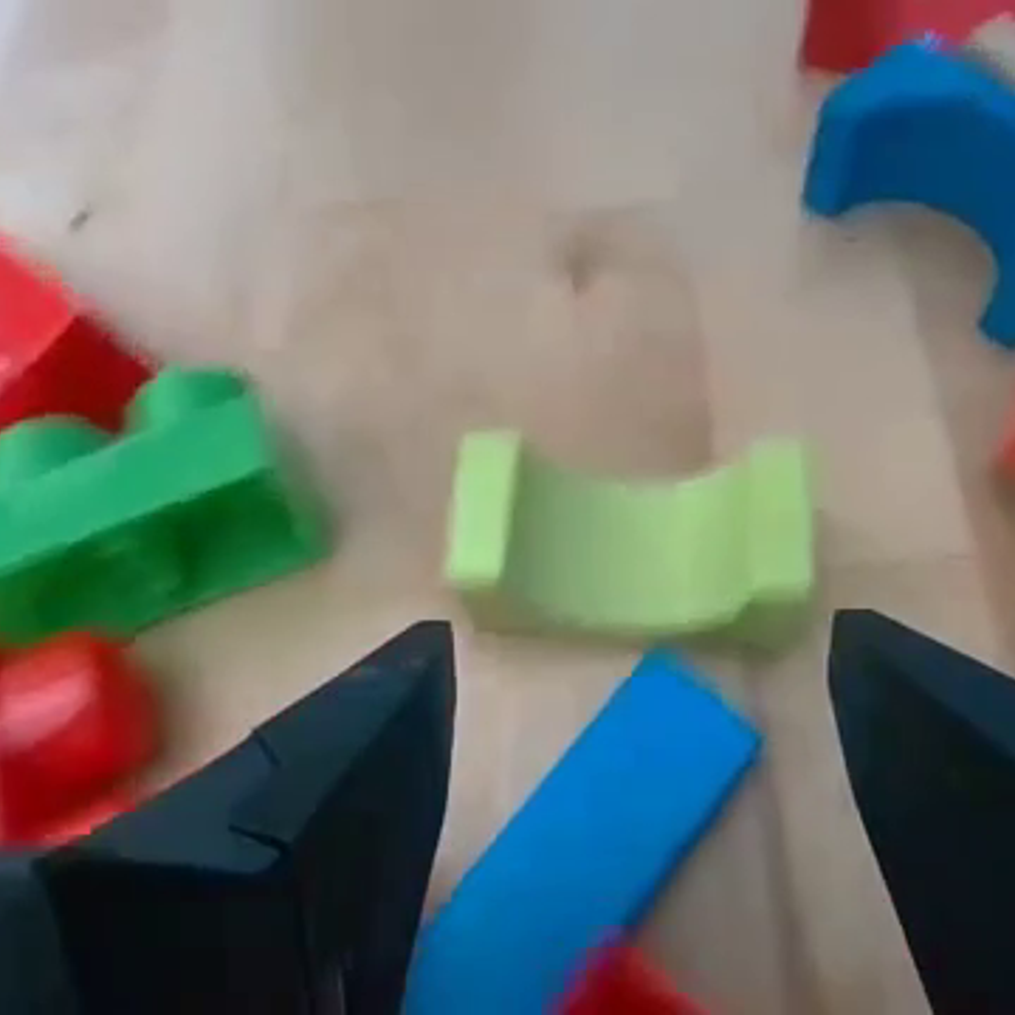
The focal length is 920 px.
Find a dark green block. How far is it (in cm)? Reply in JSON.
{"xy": [125, 525], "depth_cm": 16.0}
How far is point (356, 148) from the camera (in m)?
0.235
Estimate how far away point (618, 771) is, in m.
0.149
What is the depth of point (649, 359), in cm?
19.9
